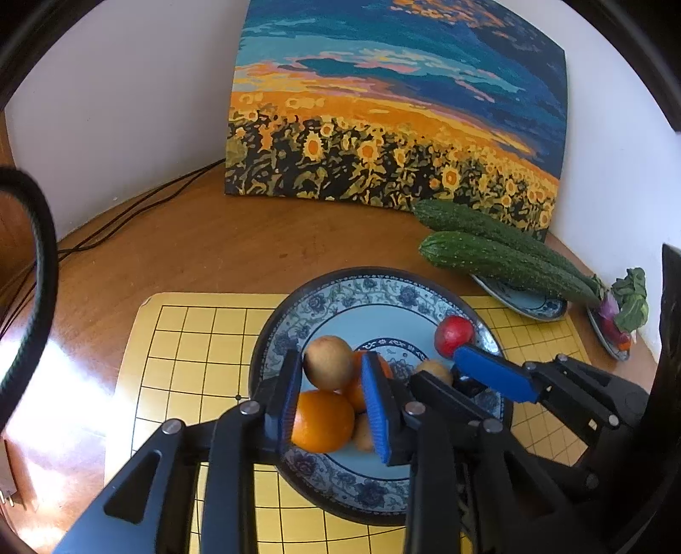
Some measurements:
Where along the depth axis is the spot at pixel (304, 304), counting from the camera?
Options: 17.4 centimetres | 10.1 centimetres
17.4 centimetres
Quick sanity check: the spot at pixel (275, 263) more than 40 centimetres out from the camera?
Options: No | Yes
No
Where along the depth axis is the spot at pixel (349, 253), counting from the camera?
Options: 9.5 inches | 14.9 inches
9.5 inches
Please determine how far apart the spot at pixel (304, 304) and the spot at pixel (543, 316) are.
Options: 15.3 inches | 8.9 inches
8.9 inches
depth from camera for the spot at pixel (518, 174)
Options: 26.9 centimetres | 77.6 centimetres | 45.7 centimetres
26.9 centimetres
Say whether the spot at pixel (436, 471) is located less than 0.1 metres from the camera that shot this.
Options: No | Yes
Yes
